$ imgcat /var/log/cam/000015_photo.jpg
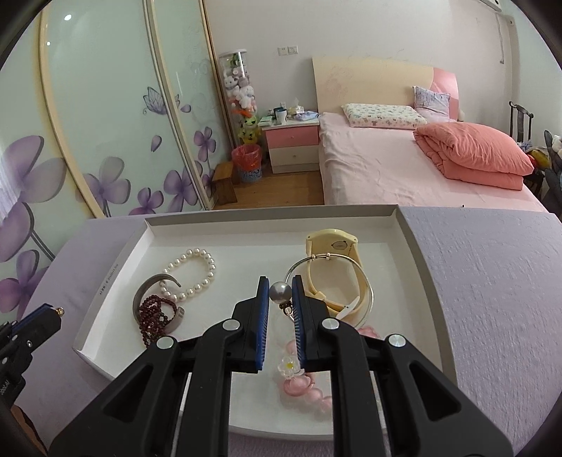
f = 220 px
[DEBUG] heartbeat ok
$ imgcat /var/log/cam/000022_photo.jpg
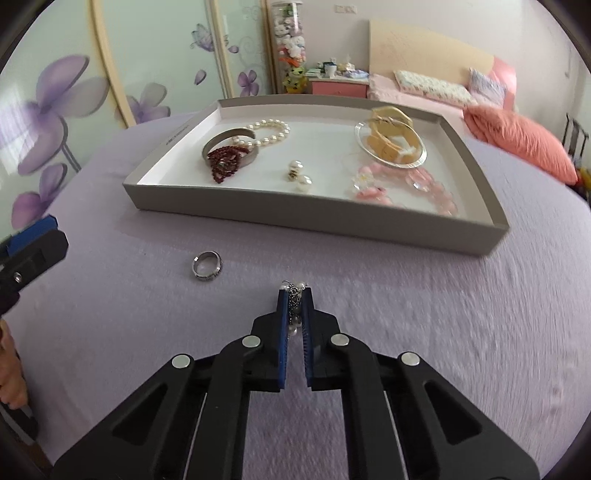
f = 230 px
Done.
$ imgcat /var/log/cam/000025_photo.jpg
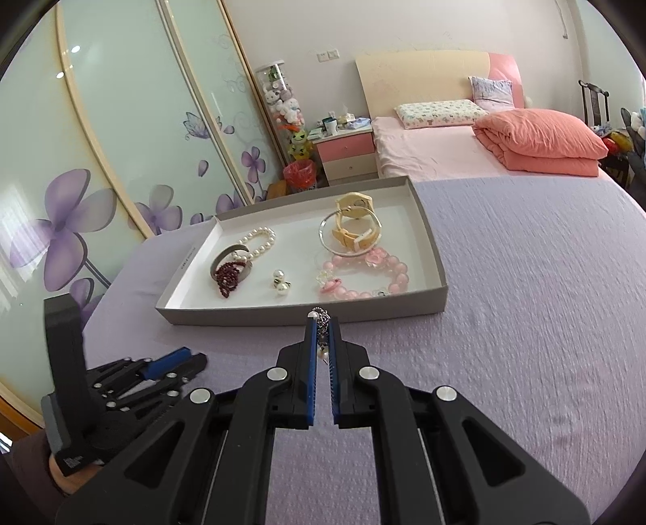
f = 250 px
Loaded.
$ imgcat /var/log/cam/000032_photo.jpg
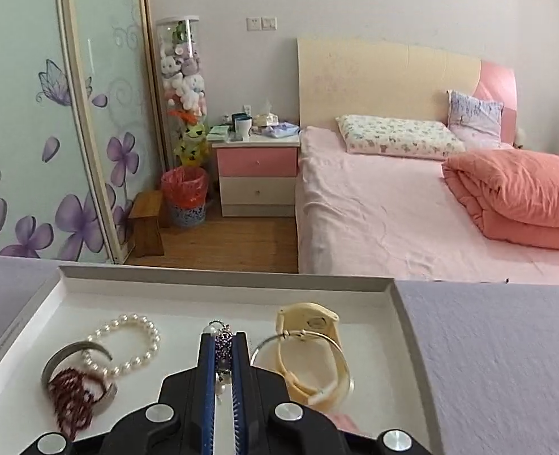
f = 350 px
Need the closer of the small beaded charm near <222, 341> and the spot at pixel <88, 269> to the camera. small beaded charm near <222, 341>
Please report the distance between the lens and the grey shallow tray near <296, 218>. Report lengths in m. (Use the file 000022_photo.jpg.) 0.15
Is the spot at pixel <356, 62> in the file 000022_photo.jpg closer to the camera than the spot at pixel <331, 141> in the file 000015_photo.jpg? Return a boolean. False
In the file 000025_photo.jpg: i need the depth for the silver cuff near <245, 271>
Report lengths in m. 0.31
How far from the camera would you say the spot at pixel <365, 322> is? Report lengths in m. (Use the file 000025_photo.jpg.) 0.22
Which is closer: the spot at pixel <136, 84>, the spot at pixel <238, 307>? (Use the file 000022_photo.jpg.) spot at pixel <238, 307>
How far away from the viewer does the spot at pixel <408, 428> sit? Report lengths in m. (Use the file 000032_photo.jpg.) 0.20
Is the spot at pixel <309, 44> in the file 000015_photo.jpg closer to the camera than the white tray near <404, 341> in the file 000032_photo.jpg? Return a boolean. False
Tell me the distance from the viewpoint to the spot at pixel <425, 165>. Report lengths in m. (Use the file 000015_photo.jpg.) 0.93
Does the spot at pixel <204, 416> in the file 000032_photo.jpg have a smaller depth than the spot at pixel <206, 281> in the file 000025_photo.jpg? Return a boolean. True
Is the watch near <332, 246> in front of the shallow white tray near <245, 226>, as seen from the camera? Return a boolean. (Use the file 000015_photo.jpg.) True
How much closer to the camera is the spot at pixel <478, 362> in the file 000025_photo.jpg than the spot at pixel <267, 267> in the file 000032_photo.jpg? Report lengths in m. 1.46
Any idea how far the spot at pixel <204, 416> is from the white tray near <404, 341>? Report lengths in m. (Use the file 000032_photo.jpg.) 0.22
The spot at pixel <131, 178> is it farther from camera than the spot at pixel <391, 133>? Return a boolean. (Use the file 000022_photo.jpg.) False
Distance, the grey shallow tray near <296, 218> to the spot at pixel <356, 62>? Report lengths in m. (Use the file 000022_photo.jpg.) 2.11
